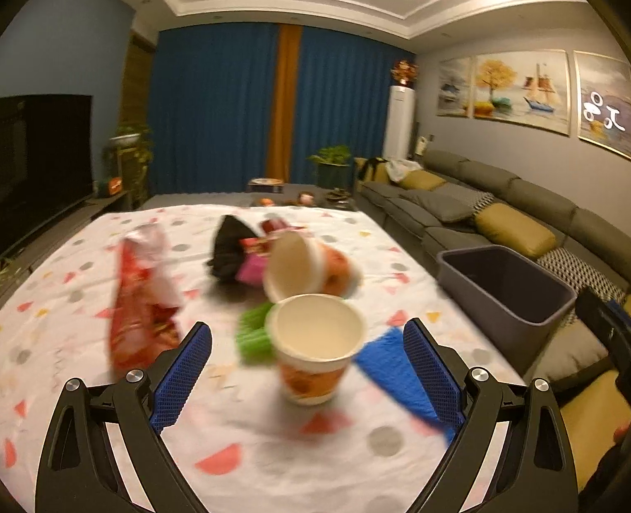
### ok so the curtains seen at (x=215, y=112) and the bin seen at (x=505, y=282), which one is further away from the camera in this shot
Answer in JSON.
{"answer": "curtains"}

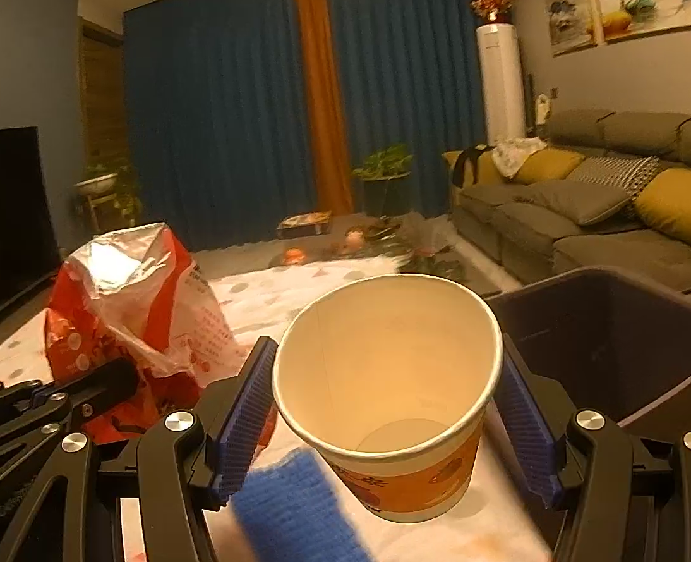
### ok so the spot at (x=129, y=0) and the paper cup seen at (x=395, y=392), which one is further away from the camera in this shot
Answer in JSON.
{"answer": "spot at (x=129, y=0)"}

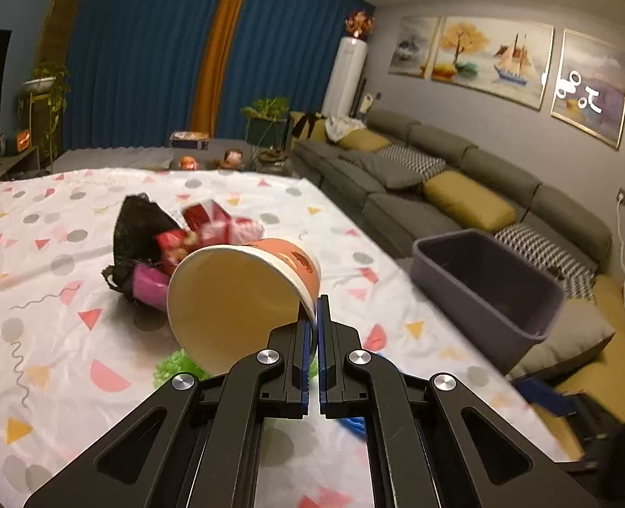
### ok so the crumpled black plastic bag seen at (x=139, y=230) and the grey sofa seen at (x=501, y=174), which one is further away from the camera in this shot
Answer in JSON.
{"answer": "grey sofa"}

